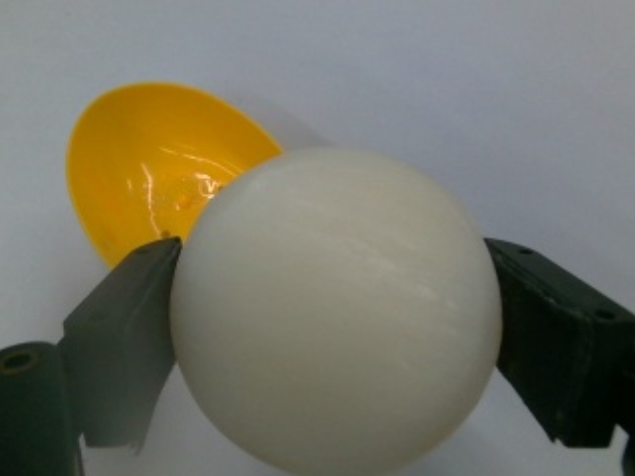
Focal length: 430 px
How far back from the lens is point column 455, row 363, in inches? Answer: The depth is 2.8 in.
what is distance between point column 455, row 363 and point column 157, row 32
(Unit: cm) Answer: 27.0 cm or so.
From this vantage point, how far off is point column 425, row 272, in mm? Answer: Roughly 72 mm.
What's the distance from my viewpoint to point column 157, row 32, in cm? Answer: Estimated at 26.1 cm.
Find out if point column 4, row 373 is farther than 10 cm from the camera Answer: No
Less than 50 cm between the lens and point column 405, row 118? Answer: Yes
